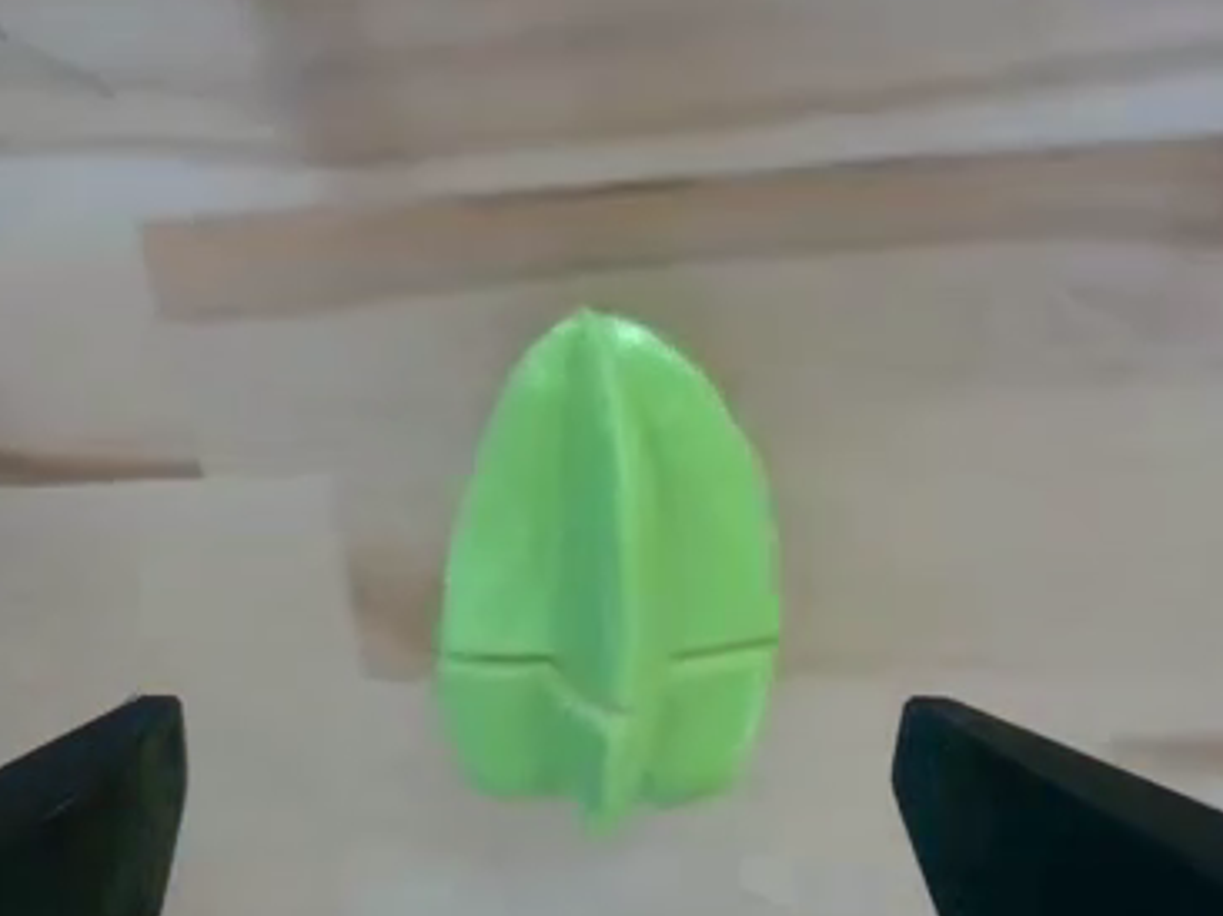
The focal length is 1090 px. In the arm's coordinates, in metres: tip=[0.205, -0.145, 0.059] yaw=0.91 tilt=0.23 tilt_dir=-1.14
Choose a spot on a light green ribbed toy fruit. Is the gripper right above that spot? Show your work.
Light green ribbed toy fruit: pixel (609, 573)
Where the gripper would land: (577, 539)
Error right in the image ≈ 0.004 m
Error up in the image ≈ -0.004 m
Image right, in the arm's axes = (cos(yaw), sin(yaw)) = (cos(0.91), sin(0.91)) = (0.614, 0.790)
Image up, in the arm's axes = (-sin(yaw), cos(yaw)) = (-0.790, 0.614)
Move = error right × image right + error up × image up = 0.004 × (0.614, 0.790) + (-0.004) × (-0.790, 0.614) = (0.006, 0.001) m
New position = tip + move = (0.205, -0.145) + (0.006, 0.001) = (0.211, -0.144) m
Length of the move = √(0.006² + 0.001²) = 0.006 m
Lined up (within 0.02 m)? 0.006 < 0.02, so yes
